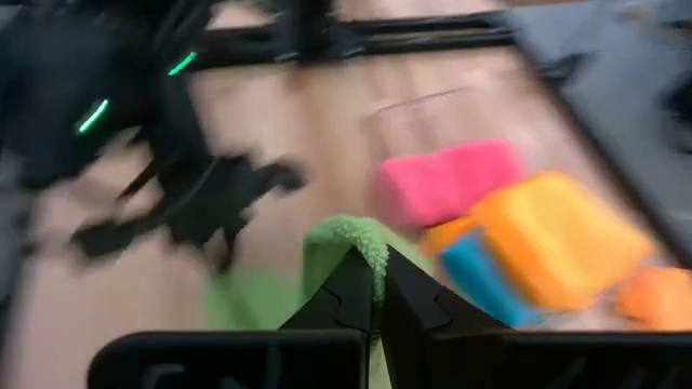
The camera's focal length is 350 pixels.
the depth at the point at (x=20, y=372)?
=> About 31 centimetres.
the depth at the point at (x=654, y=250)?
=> About 45 centimetres.
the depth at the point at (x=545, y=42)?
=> About 65 centimetres.
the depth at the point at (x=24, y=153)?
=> About 18 centimetres.
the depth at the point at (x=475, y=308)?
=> About 7 centimetres.
